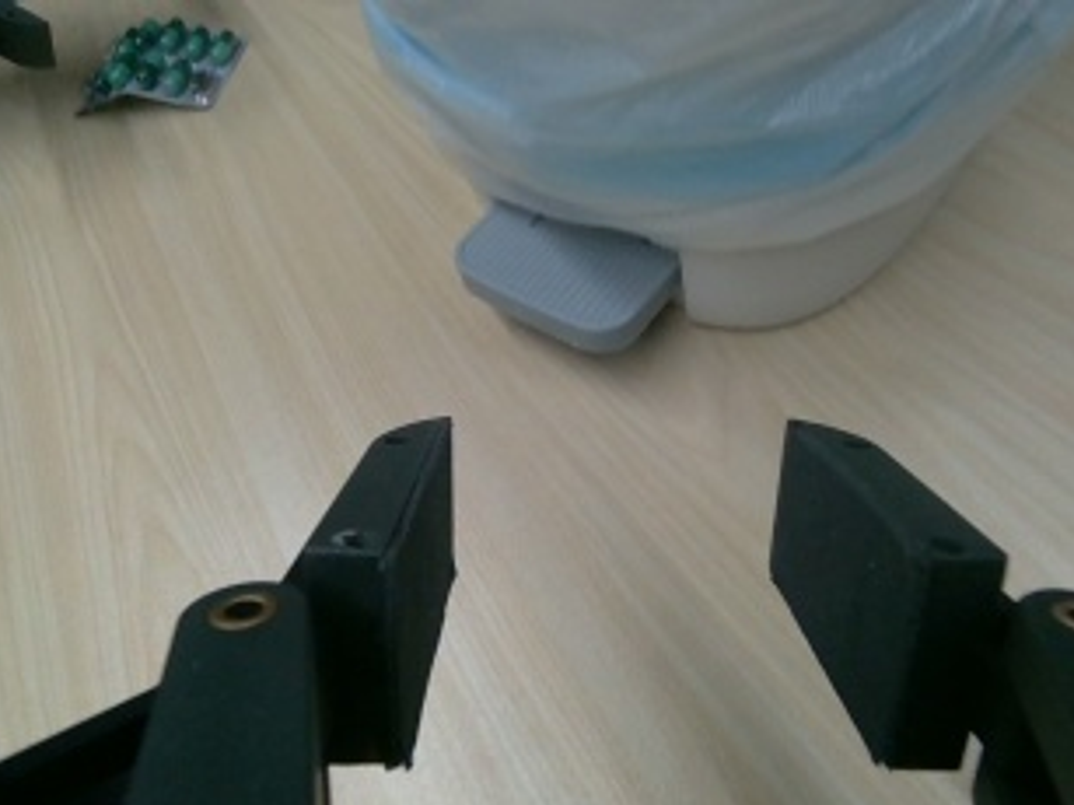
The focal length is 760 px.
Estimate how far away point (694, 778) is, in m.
0.18
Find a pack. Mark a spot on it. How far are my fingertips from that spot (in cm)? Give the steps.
Where the fingertips would meet: at (601, 464), depth ≈ 11.2 cm
Pack: at (159, 68), depth ≈ 37.0 cm
Forward = object depth - fingertip depth = 37.0 - 11.2 = 25.8 cm
Right of the fingertips ≈ -19.6 cm
Down from the fingertips ≈ -17.8 cm
Distance = √(forward² + right² + down²) = √(25.8² + (-19.6)² + (-17.8)²) = 37.0 cm
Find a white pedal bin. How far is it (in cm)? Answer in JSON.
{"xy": [746, 141], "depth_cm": 16.4}
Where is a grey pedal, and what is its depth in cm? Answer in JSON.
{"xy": [564, 274], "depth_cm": 23.1}
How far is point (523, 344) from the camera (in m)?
0.26
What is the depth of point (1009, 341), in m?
0.23
